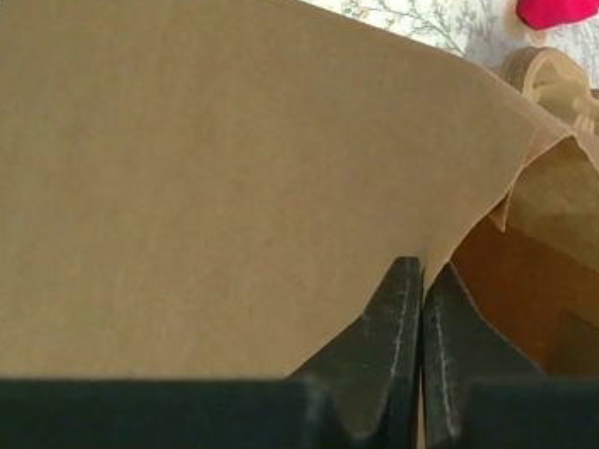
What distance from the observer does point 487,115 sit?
0.127 m

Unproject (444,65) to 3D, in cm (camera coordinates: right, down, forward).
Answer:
(2.7, -3.0, 13.5)

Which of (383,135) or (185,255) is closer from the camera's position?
(383,135)

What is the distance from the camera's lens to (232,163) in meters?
0.181

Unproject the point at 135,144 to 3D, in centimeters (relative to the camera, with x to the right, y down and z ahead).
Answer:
(-4.4, -2.3, 21.5)

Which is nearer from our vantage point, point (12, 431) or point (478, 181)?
point (12, 431)

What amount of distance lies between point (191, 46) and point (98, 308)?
0.271 feet

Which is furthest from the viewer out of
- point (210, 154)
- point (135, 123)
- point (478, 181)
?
point (135, 123)

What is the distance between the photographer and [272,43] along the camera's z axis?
0.172m

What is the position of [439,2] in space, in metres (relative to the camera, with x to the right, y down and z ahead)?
(0.114, -0.182, 0.580)

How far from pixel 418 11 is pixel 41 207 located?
1.279ft

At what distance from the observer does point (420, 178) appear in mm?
137

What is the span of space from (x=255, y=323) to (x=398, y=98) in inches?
2.45

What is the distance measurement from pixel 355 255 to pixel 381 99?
31mm

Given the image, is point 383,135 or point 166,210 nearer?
point 383,135

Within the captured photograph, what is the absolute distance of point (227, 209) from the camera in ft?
0.595

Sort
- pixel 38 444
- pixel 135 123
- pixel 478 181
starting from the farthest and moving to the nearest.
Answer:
pixel 135 123
pixel 478 181
pixel 38 444

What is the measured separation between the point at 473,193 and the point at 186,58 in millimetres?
100

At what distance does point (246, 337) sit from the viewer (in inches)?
6.85

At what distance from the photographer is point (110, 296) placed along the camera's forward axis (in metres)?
0.224

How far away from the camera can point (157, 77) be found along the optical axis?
0.685 feet

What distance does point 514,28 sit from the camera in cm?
64.9

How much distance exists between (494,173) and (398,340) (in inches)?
1.72
